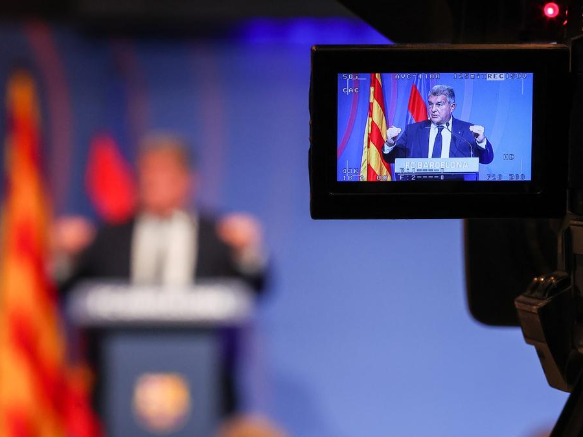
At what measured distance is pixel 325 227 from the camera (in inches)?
339

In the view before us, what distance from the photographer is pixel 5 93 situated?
8385 mm

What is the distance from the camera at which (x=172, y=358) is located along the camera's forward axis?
308 inches

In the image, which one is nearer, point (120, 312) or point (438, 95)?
point (438, 95)

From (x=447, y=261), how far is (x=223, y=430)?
1454mm

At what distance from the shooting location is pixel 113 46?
8.46 metres

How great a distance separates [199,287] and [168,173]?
0.62m

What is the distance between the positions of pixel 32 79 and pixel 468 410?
8.64 feet

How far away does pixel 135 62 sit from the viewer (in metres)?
8.48

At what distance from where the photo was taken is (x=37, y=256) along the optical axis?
813 centimetres

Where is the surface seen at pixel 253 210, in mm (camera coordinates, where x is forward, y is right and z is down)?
(8612, -185, -38)

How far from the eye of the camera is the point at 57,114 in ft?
27.5

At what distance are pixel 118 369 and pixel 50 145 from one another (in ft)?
3.96

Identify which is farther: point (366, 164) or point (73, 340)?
point (73, 340)

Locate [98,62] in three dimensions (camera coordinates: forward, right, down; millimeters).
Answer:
(8489, -927, -751)

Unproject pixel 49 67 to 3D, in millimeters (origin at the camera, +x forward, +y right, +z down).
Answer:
(8421, -1155, -720)

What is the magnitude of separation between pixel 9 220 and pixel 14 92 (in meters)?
0.63

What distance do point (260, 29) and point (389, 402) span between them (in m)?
1.90

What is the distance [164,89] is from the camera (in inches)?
338

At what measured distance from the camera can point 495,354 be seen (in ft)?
27.7
